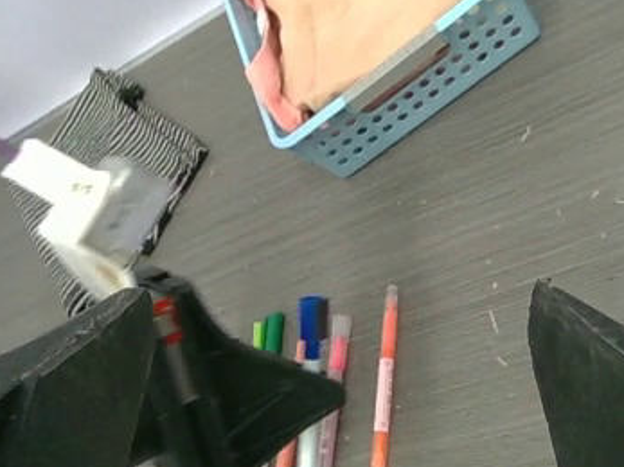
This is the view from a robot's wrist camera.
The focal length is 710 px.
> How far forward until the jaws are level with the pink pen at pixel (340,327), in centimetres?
18.5 cm
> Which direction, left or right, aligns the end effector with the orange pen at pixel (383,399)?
right
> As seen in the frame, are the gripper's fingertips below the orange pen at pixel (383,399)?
no
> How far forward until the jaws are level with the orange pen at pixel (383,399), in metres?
0.126 m
